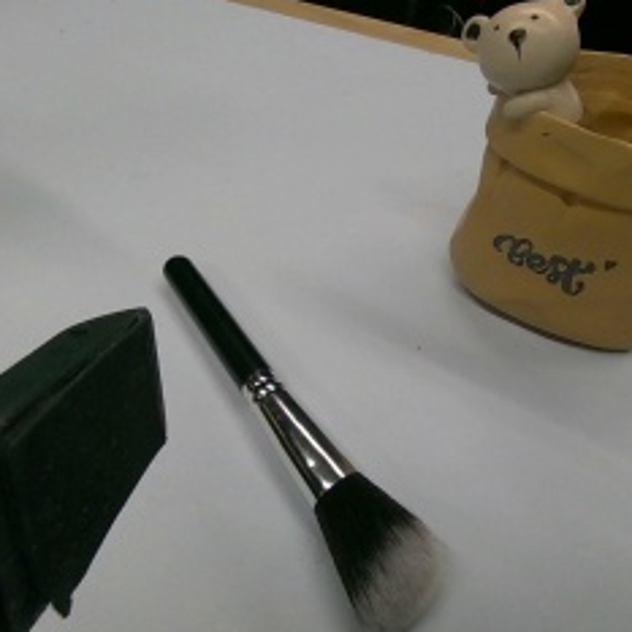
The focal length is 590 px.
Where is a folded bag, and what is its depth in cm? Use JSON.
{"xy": [600, 212], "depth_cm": 16.8}
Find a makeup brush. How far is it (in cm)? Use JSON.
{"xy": [294, 435], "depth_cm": 16.3}
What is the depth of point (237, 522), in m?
0.154
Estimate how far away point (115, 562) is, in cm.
14.5
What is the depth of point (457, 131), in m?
0.332
